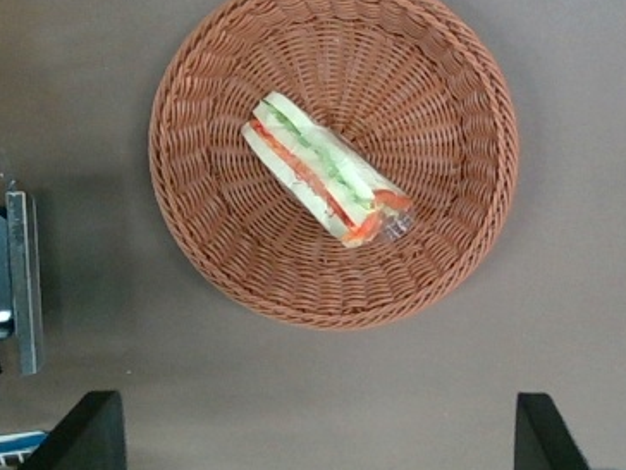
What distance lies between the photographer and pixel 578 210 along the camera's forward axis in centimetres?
57.8

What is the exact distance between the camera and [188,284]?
0.638 meters

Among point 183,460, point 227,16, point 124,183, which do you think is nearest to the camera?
point 227,16

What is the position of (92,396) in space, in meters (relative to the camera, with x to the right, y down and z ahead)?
(-0.047, 0.034, 0.149)

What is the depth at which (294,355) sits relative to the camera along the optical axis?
654 millimetres

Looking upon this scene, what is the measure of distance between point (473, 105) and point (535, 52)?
7.7 centimetres

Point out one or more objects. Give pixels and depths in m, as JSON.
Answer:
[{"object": "sandwich", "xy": [325, 174], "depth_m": 0.488}, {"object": "basket", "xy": [446, 76], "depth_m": 0.532}]

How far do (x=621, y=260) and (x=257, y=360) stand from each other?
0.355m

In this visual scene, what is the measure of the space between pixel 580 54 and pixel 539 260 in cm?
18.7

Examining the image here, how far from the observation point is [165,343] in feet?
2.171

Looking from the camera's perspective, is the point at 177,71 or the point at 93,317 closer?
the point at 177,71

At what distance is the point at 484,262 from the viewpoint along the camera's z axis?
603 mm

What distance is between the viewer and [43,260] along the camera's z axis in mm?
644

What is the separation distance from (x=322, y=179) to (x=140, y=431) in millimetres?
362

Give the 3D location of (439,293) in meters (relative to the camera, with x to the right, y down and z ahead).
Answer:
(0.107, 0.049, 0.556)

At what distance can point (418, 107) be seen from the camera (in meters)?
0.544

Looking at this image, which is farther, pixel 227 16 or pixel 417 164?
pixel 417 164

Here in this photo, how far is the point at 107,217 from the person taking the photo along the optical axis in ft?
2.047
